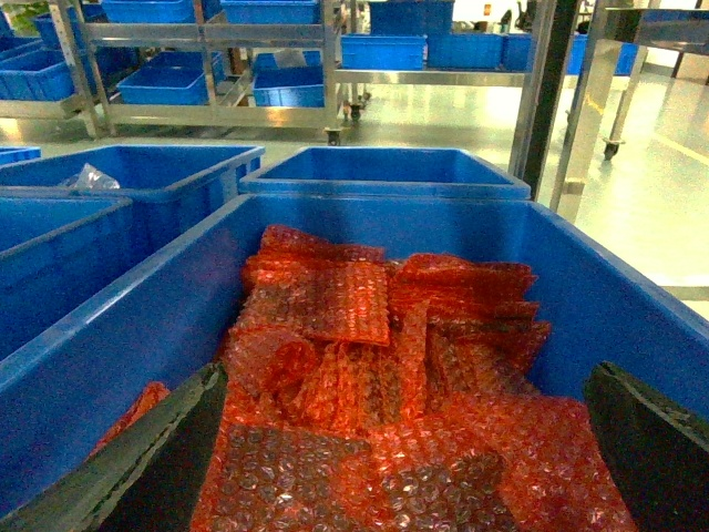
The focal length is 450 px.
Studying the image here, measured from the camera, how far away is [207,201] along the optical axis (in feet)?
2.214

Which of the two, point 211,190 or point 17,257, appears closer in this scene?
point 17,257

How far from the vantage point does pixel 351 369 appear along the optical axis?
0.340 metres

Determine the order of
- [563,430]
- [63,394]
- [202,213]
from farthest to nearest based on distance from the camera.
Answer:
[202,213], [563,430], [63,394]

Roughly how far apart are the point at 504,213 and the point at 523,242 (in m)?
0.041

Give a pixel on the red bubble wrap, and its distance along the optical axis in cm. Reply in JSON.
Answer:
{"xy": [377, 378], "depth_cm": 33.6}

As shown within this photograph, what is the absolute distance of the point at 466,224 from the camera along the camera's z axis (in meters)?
0.530

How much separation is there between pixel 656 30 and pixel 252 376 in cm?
73.0

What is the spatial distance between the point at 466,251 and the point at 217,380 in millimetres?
479

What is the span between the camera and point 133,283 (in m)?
0.275

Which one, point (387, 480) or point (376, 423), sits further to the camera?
point (376, 423)

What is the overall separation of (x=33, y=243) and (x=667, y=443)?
44.4cm

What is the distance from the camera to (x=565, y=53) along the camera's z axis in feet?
2.242

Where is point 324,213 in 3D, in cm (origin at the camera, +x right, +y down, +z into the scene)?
(-4.6, -7.3, 52.5)

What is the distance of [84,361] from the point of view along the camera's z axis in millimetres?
228

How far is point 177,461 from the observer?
0.252 feet

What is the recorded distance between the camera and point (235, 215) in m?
0.457

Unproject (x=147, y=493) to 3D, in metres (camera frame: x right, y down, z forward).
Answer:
(-0.033, 0.034, 0.068)
